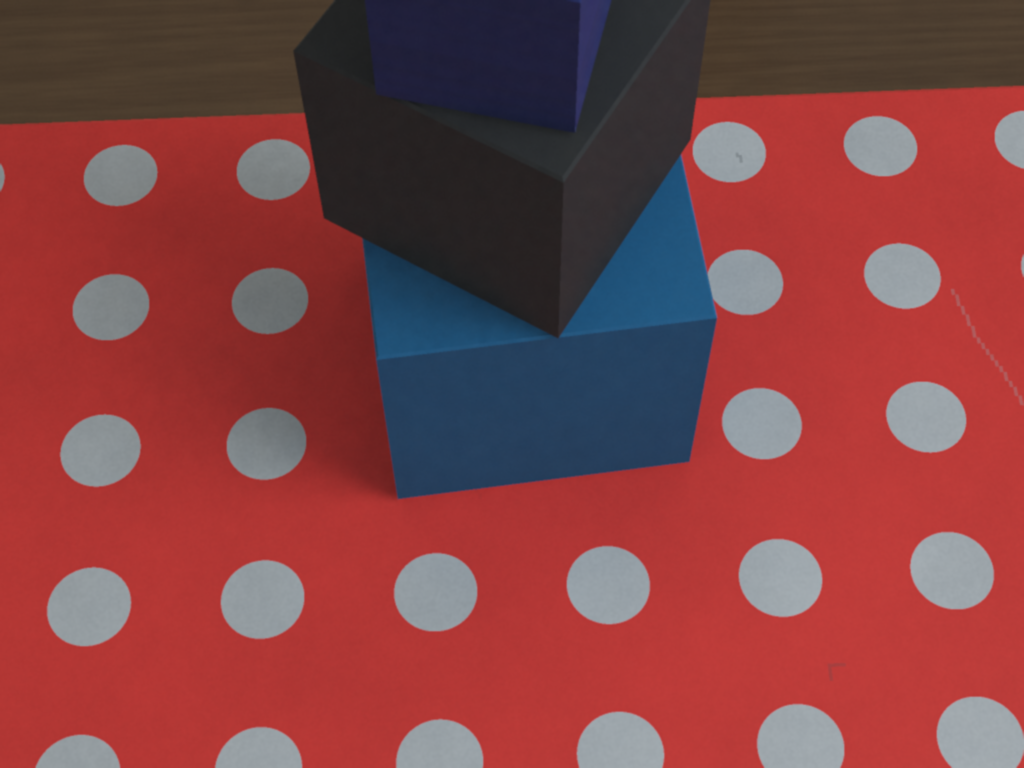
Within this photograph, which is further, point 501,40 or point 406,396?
point 406,396

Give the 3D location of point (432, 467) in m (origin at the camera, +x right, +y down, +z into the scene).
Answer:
(-0.014, 0.015, 0.321)

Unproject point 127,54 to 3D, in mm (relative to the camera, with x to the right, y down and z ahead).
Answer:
(-292, -251, 1350)

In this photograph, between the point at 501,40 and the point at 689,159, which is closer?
the point at 501,40

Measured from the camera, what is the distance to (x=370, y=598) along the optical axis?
0.323 meters

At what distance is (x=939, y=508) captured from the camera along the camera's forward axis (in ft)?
1.084

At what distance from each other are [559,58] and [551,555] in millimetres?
119

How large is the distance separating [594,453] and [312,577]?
0.056 metres

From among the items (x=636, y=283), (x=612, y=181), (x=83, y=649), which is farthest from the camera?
(x=83, y=649)

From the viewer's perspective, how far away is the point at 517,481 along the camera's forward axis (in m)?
0.332

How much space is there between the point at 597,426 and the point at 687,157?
0.256ft

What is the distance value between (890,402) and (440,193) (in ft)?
0.382

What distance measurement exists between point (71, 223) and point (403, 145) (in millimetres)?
125

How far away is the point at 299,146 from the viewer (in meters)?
0.369

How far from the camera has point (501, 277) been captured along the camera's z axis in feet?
0.910

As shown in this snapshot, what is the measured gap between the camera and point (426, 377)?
0.291 metres

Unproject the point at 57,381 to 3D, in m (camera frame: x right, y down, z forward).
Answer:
(-0.088, 0.000, 0.344)

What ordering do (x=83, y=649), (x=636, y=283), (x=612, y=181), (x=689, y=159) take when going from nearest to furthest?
(x=612, y=181) → (x=636, y=283) → (x=83, y=649) → (x=689, y=159)

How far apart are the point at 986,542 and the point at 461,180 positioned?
130 millimetres

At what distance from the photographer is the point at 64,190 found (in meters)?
0.365

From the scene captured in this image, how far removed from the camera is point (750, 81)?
1.335 m

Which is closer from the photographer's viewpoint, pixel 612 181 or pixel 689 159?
pixel 612 181

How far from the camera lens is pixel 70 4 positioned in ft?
4.506
